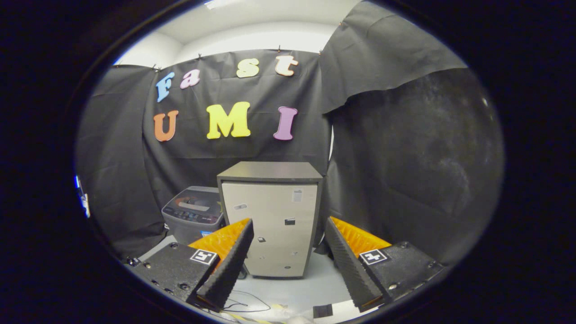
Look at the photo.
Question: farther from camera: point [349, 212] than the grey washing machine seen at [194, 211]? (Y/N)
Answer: Y

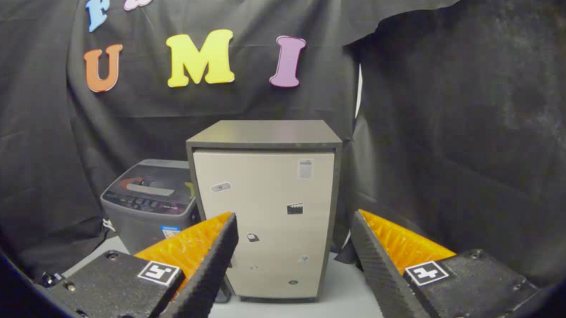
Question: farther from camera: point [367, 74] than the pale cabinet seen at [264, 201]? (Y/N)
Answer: Y

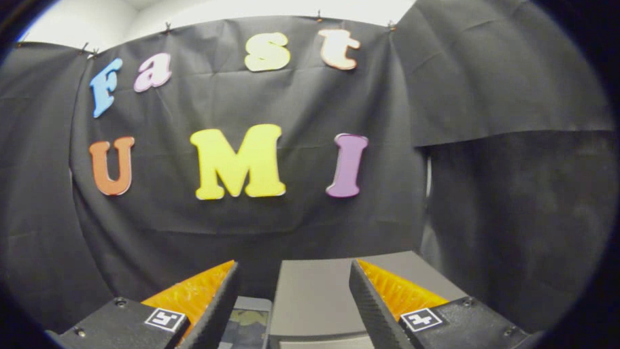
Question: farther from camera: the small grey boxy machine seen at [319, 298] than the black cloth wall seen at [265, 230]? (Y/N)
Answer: N

